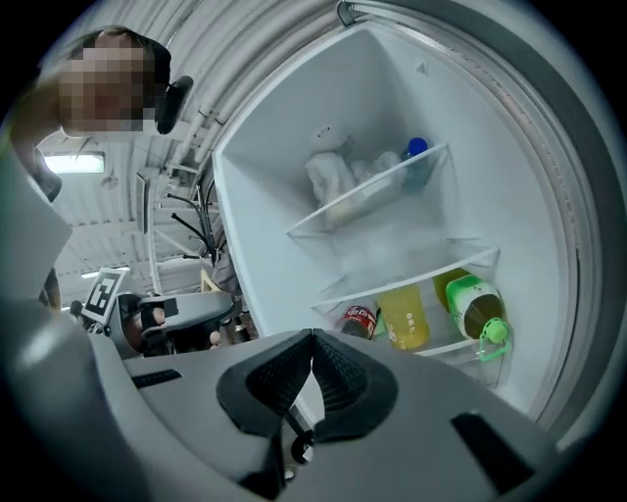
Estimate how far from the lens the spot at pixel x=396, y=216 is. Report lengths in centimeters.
Somewhere near 48.4cm.
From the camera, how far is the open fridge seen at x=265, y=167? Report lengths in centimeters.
About 38.6cm from the camera.
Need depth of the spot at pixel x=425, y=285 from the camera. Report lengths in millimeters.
It's roughly 432mm from the lens.
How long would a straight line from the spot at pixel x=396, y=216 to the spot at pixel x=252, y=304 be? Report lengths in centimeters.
Roughly 52.4cm in a straight line.
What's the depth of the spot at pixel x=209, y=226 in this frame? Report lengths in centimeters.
Looks like 62.0cm.
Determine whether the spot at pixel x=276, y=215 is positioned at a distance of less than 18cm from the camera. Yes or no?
no
